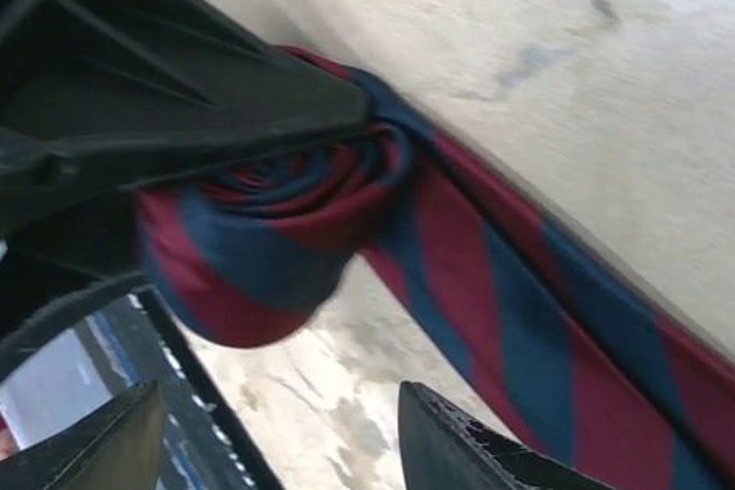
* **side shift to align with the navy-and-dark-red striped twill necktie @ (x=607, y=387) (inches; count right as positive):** 3.0
